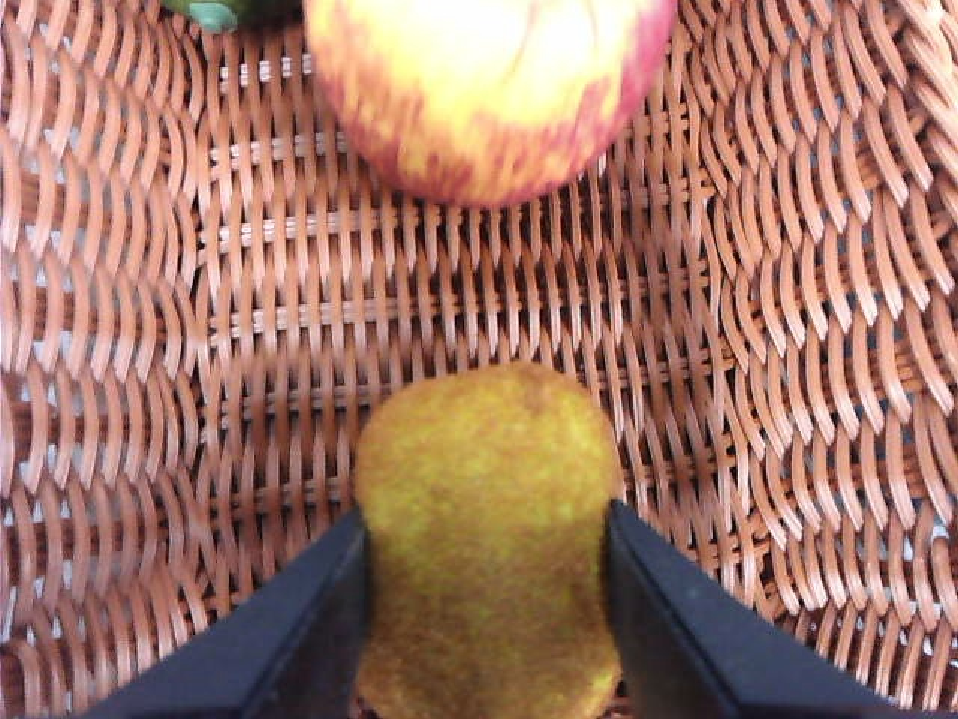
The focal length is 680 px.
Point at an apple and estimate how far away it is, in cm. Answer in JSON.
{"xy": [487, 90], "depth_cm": 11.7}
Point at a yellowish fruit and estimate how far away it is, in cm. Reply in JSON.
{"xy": [487, 531], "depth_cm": 10.9}
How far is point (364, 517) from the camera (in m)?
0.114
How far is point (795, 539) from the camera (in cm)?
15.6
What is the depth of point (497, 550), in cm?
10.8
